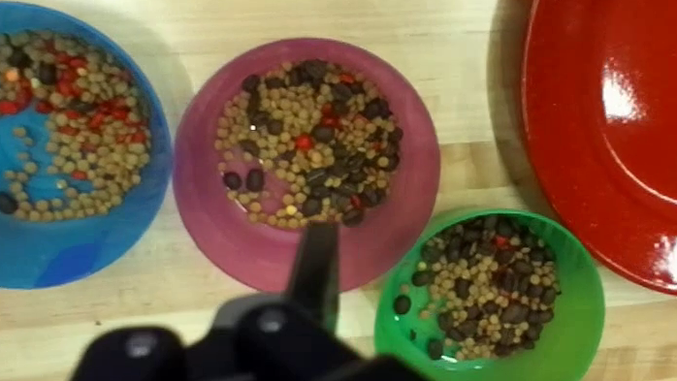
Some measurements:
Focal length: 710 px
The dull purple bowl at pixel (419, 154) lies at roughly 0.338 metres from the camera.
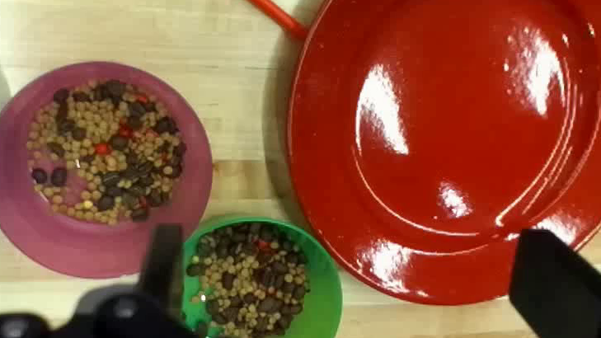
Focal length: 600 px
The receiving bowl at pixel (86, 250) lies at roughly 0.336 metres from the camera.
